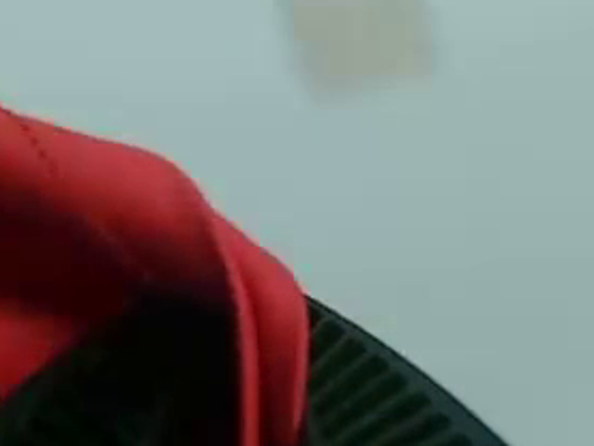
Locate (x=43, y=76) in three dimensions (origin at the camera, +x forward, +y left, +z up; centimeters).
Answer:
(39.5, 10.4, 6.0)

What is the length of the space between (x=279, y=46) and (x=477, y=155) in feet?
0.311

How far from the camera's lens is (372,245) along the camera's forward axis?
423 mm

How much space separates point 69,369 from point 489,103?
1.009 ft

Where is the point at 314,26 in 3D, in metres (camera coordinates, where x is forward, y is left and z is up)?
(0.379, -0.007, 0.078)

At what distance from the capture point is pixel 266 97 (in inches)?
15.51

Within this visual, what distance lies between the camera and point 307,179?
41.0 centimetres

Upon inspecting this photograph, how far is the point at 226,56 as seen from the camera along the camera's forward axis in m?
0.387

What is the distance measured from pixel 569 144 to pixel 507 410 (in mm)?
133

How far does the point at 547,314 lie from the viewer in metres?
0.435

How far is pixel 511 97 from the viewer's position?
390 millimetres

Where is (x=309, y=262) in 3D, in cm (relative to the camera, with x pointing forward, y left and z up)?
(42.8, -0.6, -1.7)

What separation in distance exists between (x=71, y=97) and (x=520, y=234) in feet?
0.652

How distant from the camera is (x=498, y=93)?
15.34 inches

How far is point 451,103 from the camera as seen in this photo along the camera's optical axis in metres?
0.392

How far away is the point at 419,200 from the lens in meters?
0.412

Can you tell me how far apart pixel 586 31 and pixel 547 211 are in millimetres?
80
